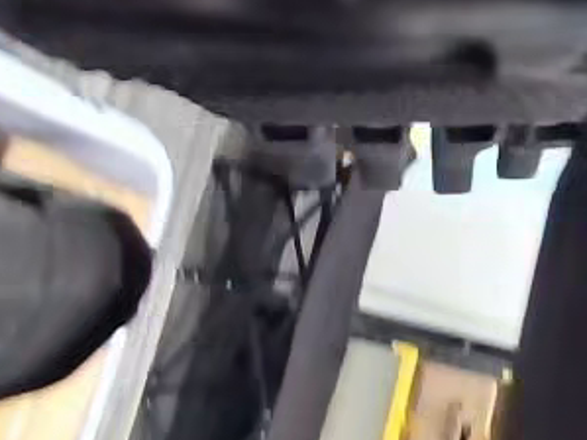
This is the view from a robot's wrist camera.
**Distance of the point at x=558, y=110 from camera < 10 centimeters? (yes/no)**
Yes

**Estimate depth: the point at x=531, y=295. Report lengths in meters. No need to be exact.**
0.06 meters

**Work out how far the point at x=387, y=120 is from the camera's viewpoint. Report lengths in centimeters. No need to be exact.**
9 centimeters

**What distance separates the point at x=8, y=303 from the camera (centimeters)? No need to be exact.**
37 centimeters

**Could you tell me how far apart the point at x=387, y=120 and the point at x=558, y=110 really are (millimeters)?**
26 millimeters

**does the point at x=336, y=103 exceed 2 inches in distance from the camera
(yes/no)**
Yes

